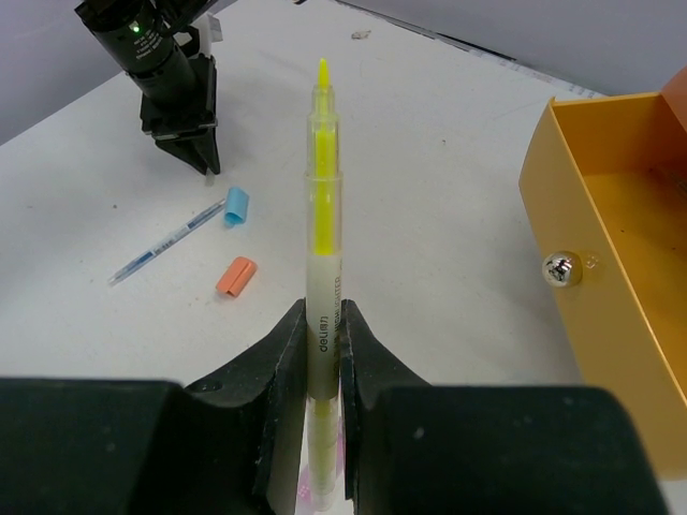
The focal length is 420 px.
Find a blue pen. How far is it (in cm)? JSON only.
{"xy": [216, 208], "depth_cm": 49.0}
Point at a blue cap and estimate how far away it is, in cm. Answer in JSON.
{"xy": [237, 197], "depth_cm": 47.5}
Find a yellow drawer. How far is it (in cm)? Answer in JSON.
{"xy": [604, 190], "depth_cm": 32.4}
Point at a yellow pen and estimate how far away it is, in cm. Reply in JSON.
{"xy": [323, 176], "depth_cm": 10.3}
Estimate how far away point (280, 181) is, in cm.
50.2
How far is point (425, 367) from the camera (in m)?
0.37
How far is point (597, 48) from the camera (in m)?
0.52
